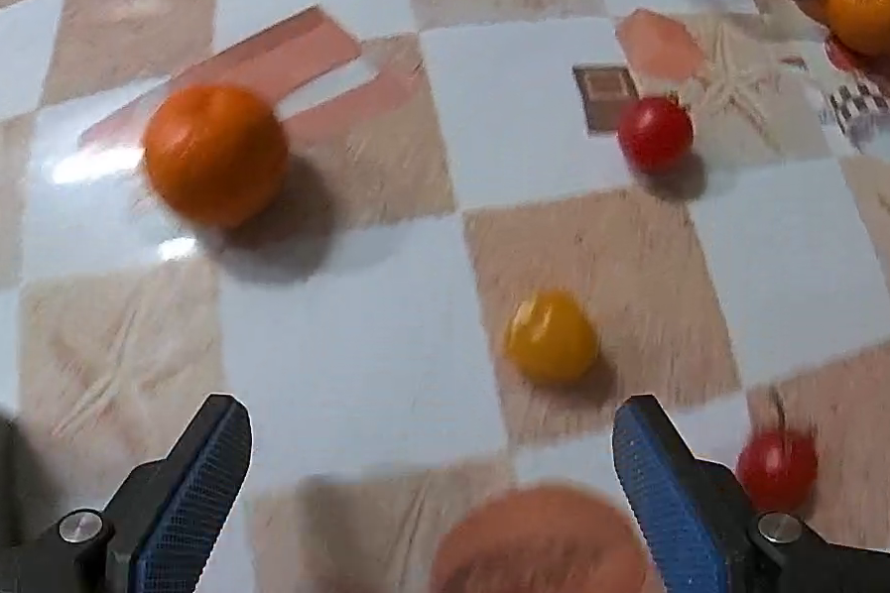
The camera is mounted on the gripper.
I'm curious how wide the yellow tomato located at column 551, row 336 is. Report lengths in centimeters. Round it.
2cm

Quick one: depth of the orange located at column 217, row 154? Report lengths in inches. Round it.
5in

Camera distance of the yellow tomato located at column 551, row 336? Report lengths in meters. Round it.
0.13m

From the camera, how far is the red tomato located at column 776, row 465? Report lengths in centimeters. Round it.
12cm

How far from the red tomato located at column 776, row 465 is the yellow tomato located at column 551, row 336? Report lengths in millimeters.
65mm

